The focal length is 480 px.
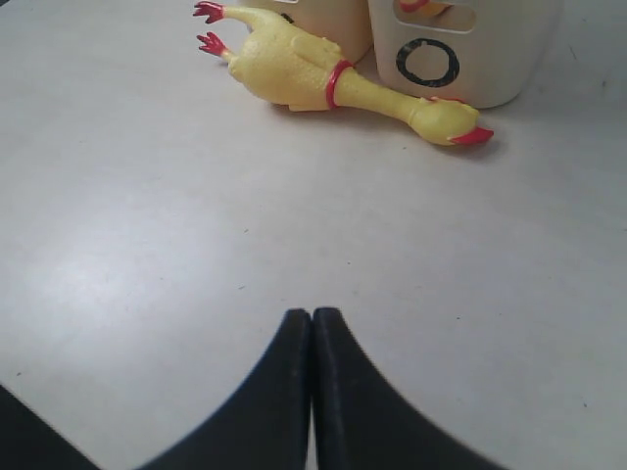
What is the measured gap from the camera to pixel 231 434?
2.65 inches

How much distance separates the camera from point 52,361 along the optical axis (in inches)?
16.00

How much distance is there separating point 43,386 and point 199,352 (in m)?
0.131

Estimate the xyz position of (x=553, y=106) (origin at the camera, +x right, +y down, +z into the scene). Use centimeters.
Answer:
(23.9, -10.8, 48.3)

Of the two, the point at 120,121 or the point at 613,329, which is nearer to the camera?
the point at 613,329

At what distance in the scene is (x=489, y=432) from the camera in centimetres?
31.8

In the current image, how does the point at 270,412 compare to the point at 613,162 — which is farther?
the point at 613,162

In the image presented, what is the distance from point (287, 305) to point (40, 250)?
0.267 meters

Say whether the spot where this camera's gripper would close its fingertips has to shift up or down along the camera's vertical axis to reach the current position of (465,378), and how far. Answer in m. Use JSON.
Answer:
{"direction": "down", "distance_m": 0.083}

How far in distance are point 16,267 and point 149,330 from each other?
17.3 cm

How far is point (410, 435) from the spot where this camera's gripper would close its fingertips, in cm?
5.5

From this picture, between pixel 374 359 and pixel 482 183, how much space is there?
192 millimetres

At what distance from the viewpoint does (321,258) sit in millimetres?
420

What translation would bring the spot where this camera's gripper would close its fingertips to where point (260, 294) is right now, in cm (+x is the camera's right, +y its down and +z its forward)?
(-4.4, 3.6, 29.0)

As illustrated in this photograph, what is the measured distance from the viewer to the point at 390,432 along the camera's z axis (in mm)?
67

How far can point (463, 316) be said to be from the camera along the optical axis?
0.368 metres

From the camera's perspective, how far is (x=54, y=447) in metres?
0.364

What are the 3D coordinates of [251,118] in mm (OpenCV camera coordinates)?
(-69, -110, 552)

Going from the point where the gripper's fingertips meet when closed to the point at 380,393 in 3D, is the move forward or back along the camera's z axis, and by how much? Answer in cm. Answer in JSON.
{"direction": "back", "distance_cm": 4.1}

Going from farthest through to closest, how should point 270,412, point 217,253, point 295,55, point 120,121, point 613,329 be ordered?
point 120,121 → point 295,55 → point 217,253 → point 613,329 → point 270,412

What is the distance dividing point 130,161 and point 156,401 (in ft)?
0.922

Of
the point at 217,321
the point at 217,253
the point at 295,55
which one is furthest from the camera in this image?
the point at 295,55

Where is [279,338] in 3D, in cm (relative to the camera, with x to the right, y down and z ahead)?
(-0.7, 2.5, 9.8)

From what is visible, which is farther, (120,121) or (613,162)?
(120,121)

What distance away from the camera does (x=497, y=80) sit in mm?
464

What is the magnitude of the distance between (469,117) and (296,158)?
0.571ft

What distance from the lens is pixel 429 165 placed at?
1.521 ft
